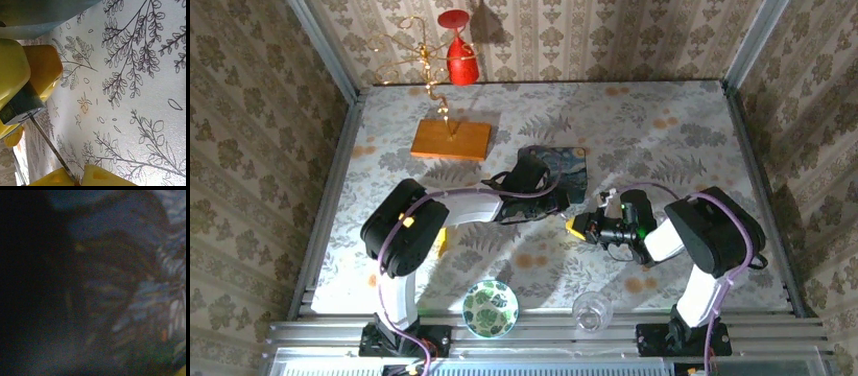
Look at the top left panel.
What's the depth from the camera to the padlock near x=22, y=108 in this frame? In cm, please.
8.6 centimetres
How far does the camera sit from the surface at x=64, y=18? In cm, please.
12.5 centimetres
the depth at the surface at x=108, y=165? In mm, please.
117 millimetres
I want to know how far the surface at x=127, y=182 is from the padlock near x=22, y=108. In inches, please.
1.9 inches
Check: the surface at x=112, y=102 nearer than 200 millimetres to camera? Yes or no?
yes
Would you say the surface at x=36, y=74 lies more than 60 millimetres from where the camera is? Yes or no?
yes
